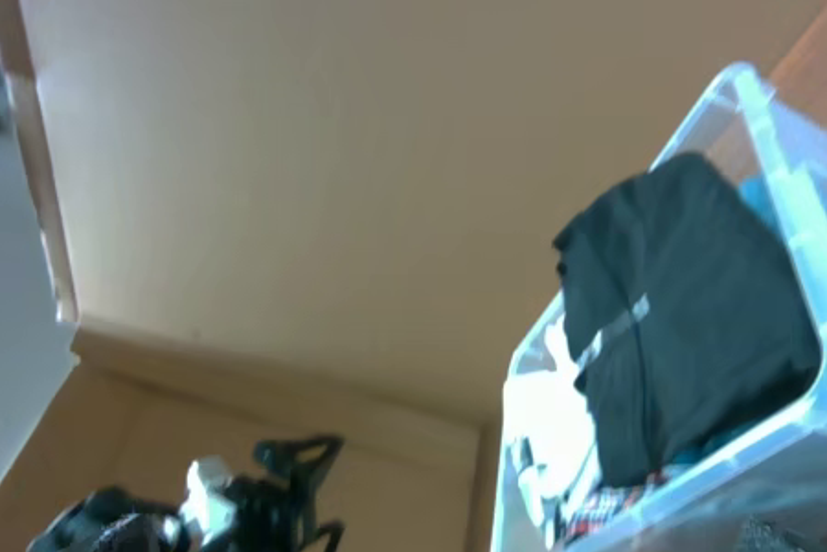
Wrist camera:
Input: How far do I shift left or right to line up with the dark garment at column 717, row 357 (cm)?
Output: Right: 13.4 centimetres
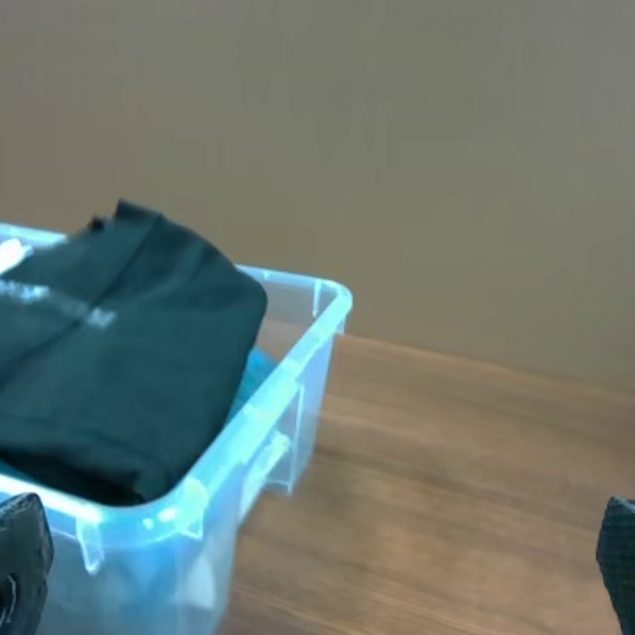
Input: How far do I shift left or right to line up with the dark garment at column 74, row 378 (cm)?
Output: Left: 13.3 centimetres
